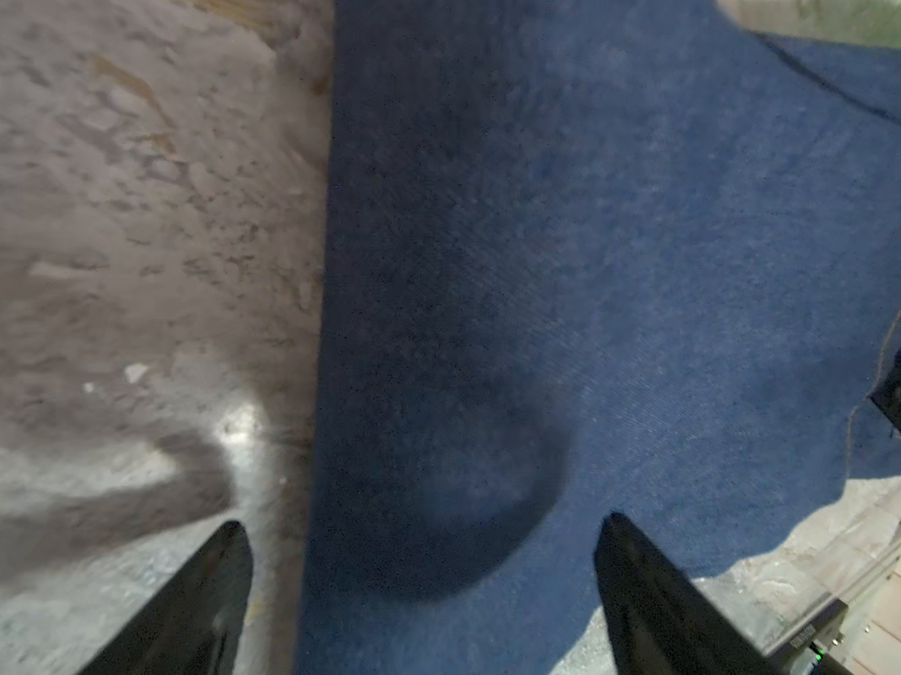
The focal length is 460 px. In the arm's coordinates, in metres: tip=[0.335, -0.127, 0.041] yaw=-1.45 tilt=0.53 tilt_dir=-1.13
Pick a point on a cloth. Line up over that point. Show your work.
Cloth: pixel (813, 243)
Where the gripper would land: (361, 459)
Offset right in the image ≈ 0.145 m
Offset up in the image ≈ 0.043 m
Image right, in the arm's axes = (cos(yaw), sin(yaw)) = (cos(-1.45), sin(-1.45)) = (0.121, -0.993)
Image up, in the arm's axes = (-sin(yaw), cos(yaw)) = (0.993, 0.121)
Move = offset right * image right + offset up * image up = 0.145 * (0.121, -0.993) + 0.043 * (0.993, 0.121) = (0.060, -0.139) m
Goal = tip + move = (0.335, -0.127) + (0.060, -0.139) = (0.395, -0.266) m
Length of the move = sqrt(0.060^2 + (-0.139)^2) = 0.151 m
Lined up before the move (within 0.02 m)? 0.151 >= 0.02, so no
